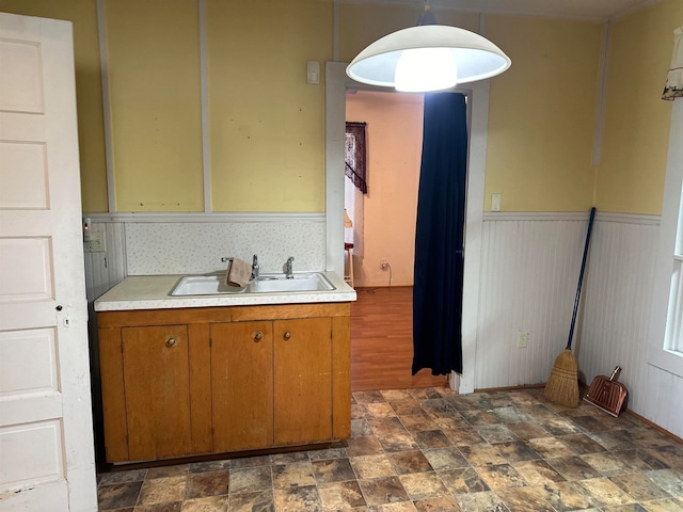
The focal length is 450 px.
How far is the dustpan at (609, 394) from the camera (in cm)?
297.9
